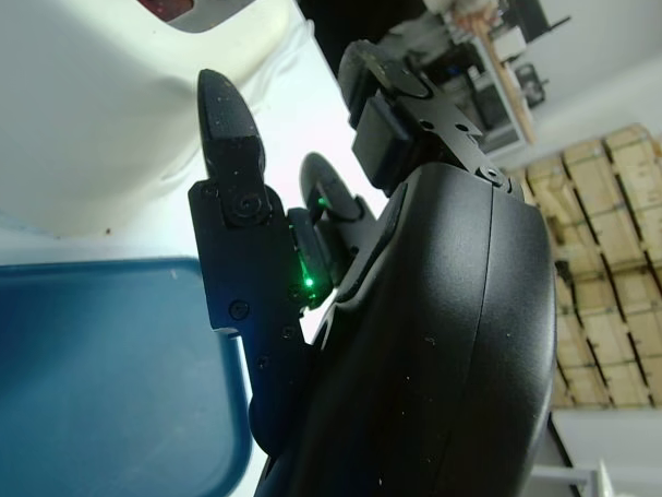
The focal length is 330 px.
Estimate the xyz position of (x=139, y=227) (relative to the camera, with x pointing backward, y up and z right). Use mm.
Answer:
(-232, 15, -138)

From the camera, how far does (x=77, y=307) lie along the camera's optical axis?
188 millimetres

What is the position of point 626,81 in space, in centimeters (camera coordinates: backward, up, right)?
(-232.6, 120.2, 213.0)

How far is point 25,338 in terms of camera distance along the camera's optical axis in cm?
16.6

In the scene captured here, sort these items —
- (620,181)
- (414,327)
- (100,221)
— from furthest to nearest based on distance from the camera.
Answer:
1. (620,181)
2. (100,221)
3. (414,327)

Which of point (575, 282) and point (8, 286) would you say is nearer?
point (8, 286)

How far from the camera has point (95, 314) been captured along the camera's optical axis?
0.637 ft

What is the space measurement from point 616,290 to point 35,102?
3.286 m

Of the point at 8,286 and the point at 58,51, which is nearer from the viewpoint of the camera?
the point at 58,51

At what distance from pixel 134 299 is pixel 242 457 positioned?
0.437ft

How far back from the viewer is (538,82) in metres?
2.738

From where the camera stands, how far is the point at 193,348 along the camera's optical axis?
0.233 meters

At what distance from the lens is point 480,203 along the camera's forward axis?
71 millimetres

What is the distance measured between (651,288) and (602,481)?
1.888m

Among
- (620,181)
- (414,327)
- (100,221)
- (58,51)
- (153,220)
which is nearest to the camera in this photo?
(414,327)

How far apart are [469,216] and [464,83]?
3.323 meters

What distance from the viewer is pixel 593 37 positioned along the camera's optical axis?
242.7 cm

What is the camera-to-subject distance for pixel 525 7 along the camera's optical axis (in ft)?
7.940

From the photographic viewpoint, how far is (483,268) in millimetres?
64

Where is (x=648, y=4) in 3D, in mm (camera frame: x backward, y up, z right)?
(-2160, 1686, 2205)

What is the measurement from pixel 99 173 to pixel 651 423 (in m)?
3.770

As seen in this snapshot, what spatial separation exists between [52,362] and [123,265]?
2.56 inches

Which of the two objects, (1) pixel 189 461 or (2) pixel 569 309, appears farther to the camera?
(2) pixel 569 309
